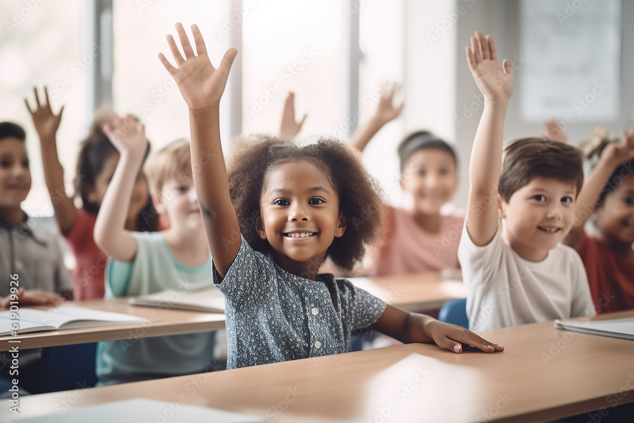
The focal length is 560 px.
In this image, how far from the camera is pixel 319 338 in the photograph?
3.84 feet

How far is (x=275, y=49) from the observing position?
3854 millimetres

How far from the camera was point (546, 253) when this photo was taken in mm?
1631

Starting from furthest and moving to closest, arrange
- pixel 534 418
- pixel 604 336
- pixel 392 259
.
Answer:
pixel 392 259
pixel 604 336
pixel 534 418

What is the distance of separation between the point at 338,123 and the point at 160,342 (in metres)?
2.60

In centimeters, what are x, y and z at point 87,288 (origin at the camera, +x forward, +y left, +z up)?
(242, 99, -33)

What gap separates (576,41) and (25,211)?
13.0 ft

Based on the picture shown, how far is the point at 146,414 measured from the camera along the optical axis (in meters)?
0.72

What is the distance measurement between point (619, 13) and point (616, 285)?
113 inches

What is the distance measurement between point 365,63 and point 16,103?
243 centimetres

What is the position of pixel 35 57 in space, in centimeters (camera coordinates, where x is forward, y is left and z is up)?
(306, 153, 84)

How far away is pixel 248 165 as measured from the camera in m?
1.30

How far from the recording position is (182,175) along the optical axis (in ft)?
7.04

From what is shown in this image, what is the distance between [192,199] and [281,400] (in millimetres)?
1423

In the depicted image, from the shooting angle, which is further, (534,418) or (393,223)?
(393,223)

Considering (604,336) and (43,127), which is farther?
(43,127)

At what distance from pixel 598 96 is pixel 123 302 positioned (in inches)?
149

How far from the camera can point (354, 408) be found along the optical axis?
769 mm

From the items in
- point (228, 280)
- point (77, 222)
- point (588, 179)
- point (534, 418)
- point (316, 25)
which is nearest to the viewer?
point (534, 418)

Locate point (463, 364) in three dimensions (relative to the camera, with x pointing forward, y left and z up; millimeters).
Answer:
(1008, -263, -275)

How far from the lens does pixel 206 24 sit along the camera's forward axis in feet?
12.0

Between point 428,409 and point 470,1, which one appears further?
point 470,1

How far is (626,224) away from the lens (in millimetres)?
2111
